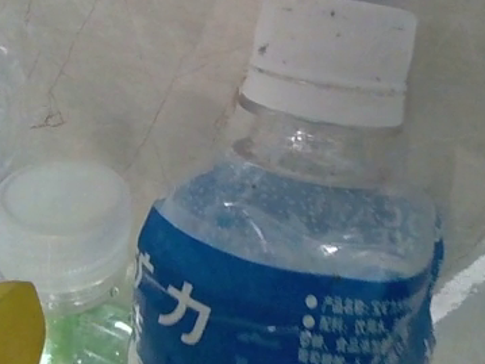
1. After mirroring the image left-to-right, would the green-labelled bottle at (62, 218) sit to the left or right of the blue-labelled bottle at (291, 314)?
Right
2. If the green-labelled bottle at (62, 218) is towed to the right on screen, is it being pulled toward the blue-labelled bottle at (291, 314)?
Yes
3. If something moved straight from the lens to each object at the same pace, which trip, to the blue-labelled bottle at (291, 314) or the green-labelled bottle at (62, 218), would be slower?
The green-labelled bottle
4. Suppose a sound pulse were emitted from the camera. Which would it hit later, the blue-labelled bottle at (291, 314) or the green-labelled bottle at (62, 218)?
The green-labelled bottle
